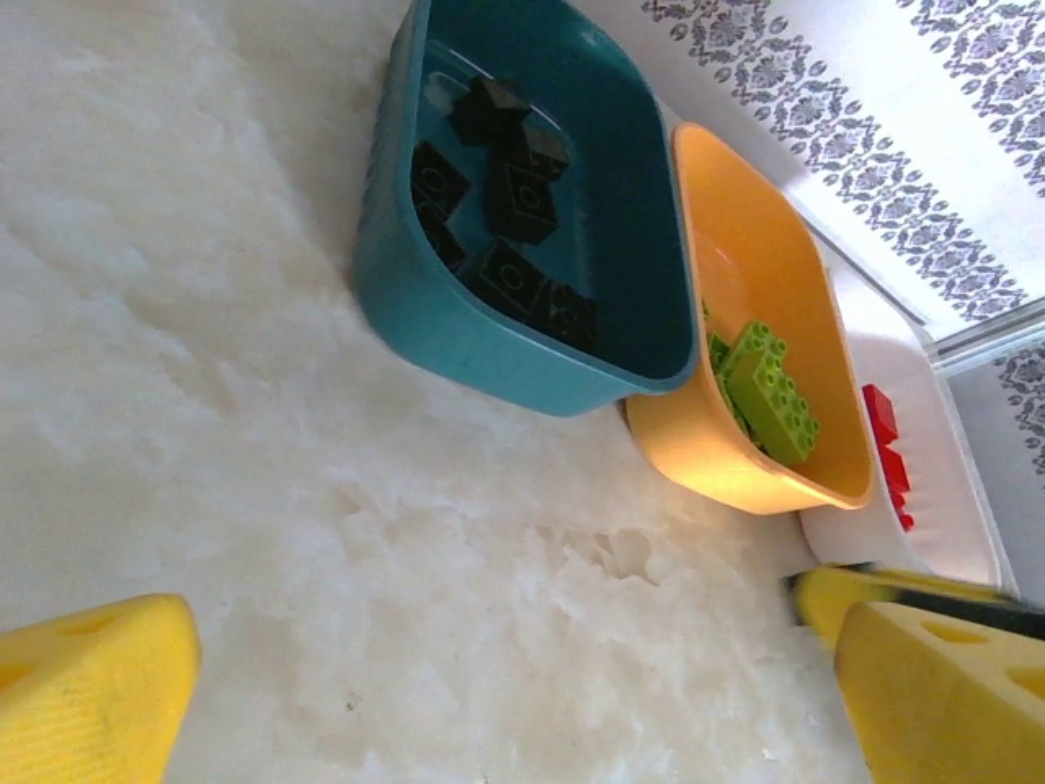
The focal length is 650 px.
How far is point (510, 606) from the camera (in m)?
0.264
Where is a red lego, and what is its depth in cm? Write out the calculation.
Pixel: (887, 415)
Opposite edges: (873, 384), (889, 442)
Size in pixels = sqrt((889 - 873)^2 + (442 - 384)^2) = 60 px
Real size: about 4.9 cm
Distance = focal length * real size / size in pixels = 650 * 4.9 / 60 = 53.1 cm
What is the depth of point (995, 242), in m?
0.717
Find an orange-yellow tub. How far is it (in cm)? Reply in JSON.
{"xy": [756, 262], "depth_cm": 48.8}
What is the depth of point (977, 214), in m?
0.685
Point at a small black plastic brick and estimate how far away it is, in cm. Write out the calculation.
Pixel: (492, 106)
Opposite edges: (458, 138), (515, 82)
Size in pixels = sqrt((515 - 458)^2 + (138 - 82)^2) = 80 px
Real size: about 4.4 cm
Distance = focal length * real size / size in pixels = 650 * 4.4 / 80 = 35.8 cm
